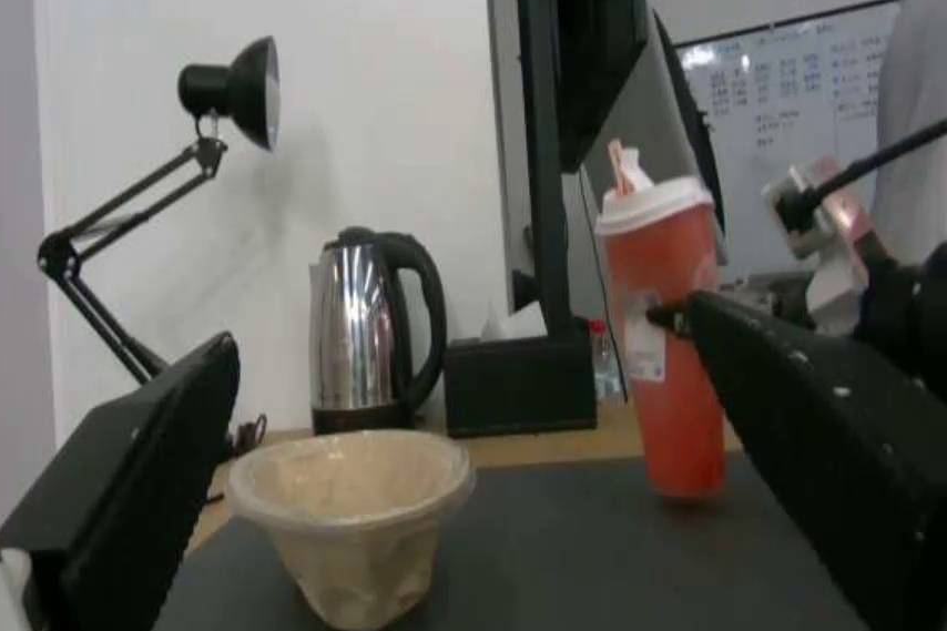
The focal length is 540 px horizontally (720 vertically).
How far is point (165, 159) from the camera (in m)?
1.00
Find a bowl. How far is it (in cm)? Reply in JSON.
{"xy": [357, 556], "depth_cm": 27.1}
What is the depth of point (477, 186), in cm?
88.0
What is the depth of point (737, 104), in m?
2.52
